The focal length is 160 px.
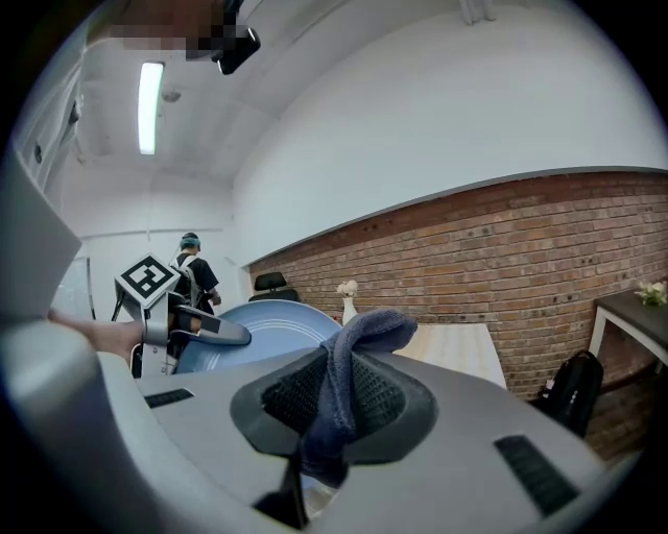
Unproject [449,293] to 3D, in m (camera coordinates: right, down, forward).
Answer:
(0.677, 0.170, 0.812)

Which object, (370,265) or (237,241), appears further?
(237,241)

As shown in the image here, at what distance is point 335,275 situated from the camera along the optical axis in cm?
137.3

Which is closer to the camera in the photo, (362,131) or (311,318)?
(311,318)

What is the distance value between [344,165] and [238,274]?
8.415 feet

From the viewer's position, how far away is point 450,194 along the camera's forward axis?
29.90 inches

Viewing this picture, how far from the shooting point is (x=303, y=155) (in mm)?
1327

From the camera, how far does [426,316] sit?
0.906 meters

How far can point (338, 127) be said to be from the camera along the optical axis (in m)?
1.042

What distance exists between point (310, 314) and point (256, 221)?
7.139 feet

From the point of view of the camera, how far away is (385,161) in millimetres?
859

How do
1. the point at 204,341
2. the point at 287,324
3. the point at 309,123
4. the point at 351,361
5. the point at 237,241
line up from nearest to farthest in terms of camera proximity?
the point at 351,361
the point at 204,341
the point at 287,324
the point at 309,123
the point at 237,241

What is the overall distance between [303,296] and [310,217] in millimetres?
861

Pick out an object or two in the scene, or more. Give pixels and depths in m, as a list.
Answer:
- cloth (336, 392): 0.088 m
- plate (257, 334): 0.226 m

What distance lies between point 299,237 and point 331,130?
982 mm

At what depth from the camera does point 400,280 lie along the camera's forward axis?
1008mm

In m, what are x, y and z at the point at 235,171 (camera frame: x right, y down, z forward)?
(-1.933, -1.813, 2.503)

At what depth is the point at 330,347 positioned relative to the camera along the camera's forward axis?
3.88 inches
